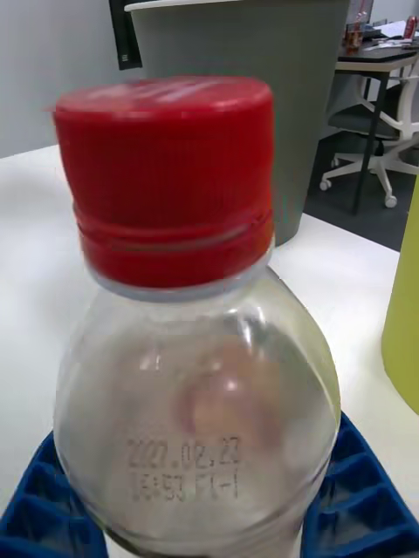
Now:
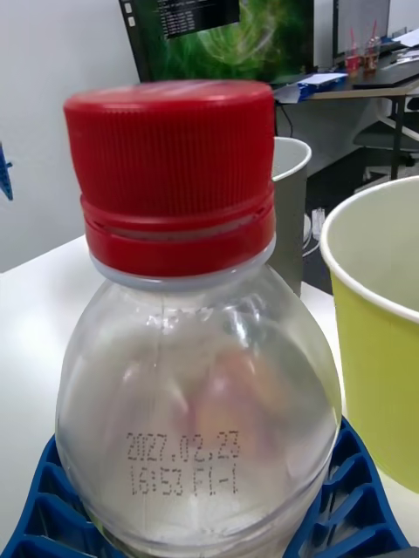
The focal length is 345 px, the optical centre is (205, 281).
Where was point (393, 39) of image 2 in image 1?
[374, 27]
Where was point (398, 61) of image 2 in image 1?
[380, 45]
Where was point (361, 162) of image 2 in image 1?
[332, 148]
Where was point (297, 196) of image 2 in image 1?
[335, 49]
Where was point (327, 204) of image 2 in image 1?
hidden
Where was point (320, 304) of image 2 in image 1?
[327, 235]
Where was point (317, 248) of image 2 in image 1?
hidden
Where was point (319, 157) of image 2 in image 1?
hidden
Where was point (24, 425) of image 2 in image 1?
out of view
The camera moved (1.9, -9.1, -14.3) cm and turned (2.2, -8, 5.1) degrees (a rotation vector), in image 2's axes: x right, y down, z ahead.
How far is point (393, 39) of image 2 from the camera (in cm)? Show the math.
Match in image 1: (374, 27)
Lens distortion: too large to triangulate
Depth by eye ≈ 255.9 cm
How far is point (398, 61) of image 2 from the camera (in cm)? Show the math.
Match in image 1: (380, 45)
Lens distortion: too large to triangulate
Depth by eye ≈ 204.8 cm
